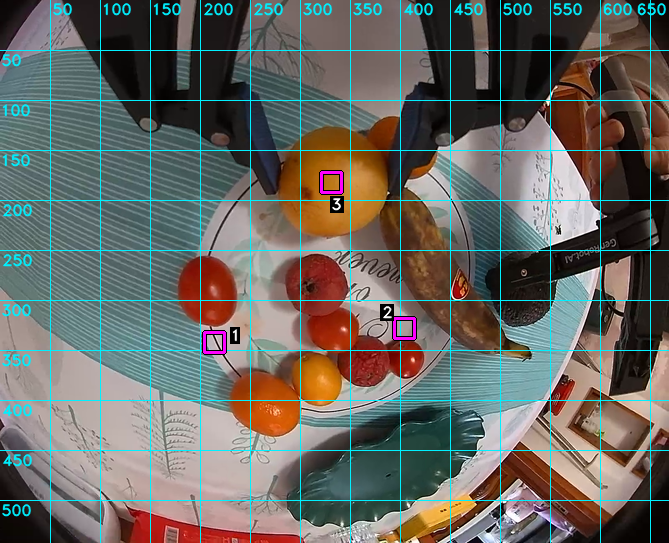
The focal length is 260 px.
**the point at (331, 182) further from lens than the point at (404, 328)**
nope

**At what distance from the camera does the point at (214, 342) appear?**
approximately 14.2cm

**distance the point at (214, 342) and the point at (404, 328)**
approximately 13.1cm

